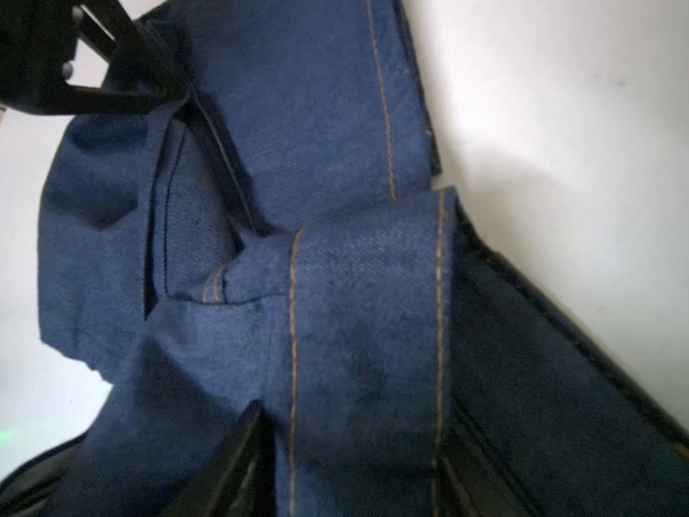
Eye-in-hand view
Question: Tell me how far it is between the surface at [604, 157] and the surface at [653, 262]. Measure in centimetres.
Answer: 3.1 centimetres

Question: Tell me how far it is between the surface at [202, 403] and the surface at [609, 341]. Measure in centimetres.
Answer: 12.8 centimetres

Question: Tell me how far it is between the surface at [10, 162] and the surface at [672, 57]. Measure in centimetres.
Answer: 46.9 centimetres

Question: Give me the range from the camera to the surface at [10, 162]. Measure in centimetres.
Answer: 27.6 centimetres

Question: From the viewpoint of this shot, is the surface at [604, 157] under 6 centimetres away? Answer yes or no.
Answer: no

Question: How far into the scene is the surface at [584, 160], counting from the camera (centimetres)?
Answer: 9.2 centimetres

